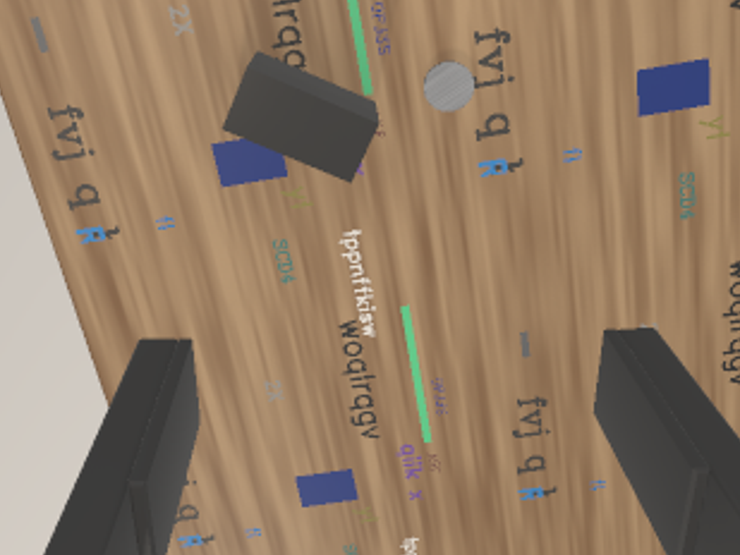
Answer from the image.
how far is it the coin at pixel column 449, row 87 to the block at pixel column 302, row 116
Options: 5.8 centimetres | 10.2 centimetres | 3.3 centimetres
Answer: 5.8 centimetres
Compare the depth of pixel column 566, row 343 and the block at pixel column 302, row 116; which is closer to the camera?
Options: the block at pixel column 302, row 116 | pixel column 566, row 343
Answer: the block at pixel column 302, row 116
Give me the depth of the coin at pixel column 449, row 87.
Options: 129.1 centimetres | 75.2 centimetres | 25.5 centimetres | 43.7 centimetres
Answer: 25.5 centimetres
